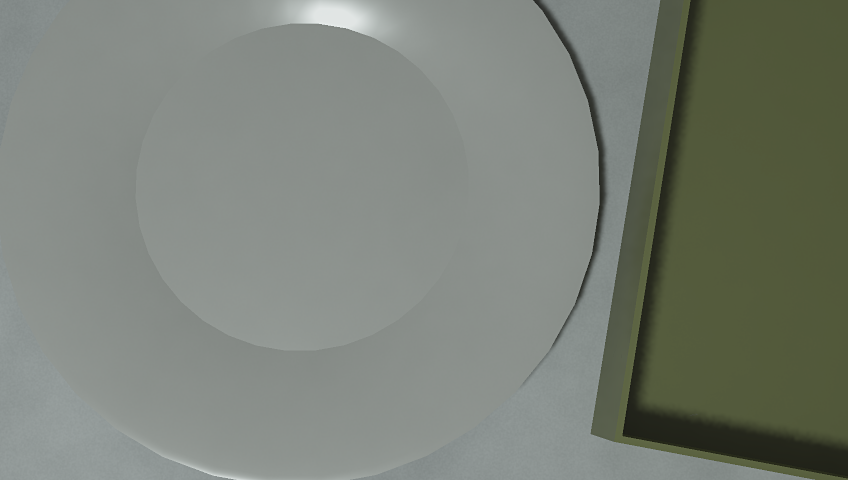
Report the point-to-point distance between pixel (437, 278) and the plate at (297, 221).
5.1 cm
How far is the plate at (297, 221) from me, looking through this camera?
34.3 cm
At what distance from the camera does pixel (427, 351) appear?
33.1 cm
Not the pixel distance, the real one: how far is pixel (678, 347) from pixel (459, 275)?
7.8 cm
